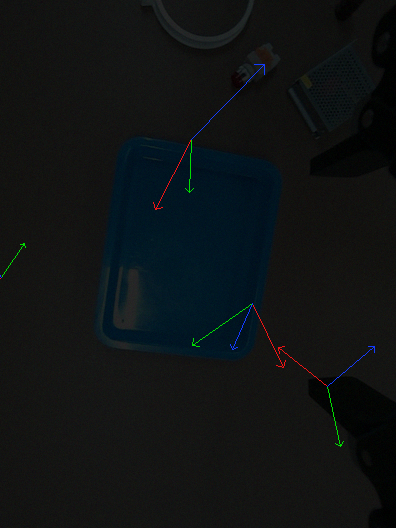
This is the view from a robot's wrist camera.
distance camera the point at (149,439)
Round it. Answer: 60cm
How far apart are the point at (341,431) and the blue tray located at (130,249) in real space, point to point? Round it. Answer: 52cm
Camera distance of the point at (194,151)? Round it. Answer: 53cm
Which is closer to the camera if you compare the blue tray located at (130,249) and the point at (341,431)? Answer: the blue tray located at (130,249)
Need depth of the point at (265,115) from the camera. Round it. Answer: 57cm
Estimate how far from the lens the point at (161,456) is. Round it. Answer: 60cm
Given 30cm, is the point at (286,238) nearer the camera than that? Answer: no
